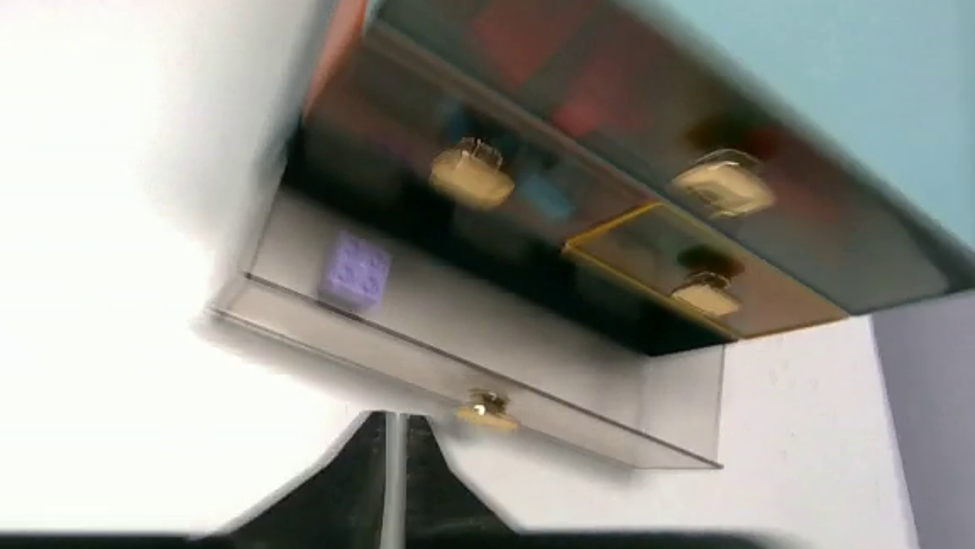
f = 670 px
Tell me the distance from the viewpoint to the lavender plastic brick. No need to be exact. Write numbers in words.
three hundred ninety-five millimetres

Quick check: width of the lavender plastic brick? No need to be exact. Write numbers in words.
thirty-six millimetres

